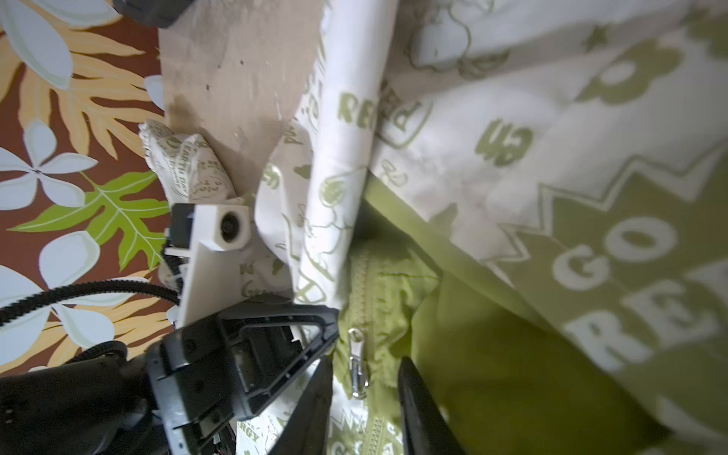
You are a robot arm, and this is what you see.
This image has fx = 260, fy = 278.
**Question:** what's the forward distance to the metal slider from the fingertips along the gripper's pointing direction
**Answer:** 24 millimetres.

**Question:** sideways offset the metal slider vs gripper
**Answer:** Estimate: 3 millimetres left.

